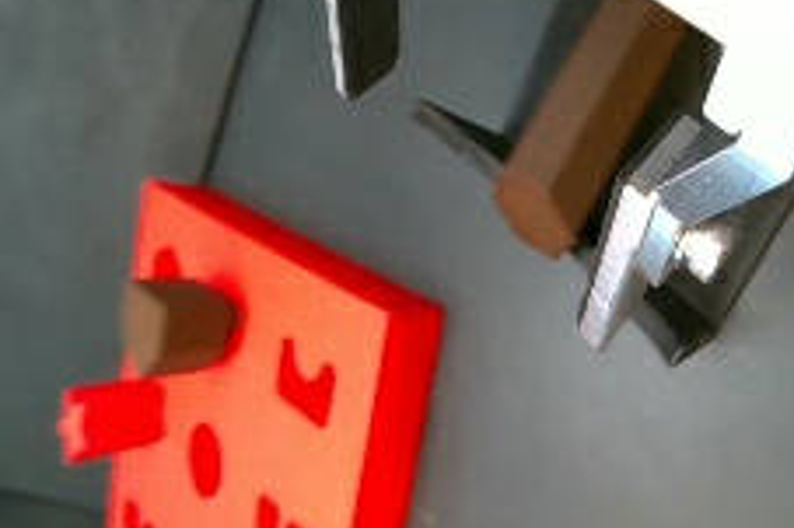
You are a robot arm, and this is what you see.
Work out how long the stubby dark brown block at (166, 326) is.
5.6 centimeters
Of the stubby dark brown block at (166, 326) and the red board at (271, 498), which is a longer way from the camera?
The red board
